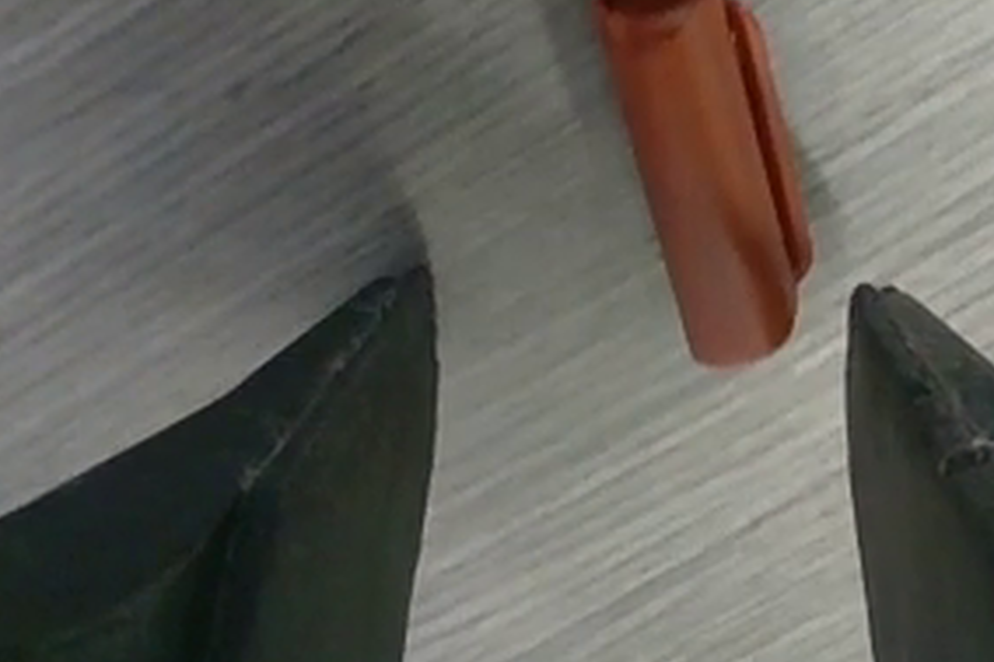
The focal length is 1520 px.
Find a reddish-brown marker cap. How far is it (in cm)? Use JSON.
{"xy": [677, 29], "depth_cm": 12.9}
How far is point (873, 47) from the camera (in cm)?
14.4
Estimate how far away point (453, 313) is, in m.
0.153
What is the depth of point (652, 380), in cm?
16.5
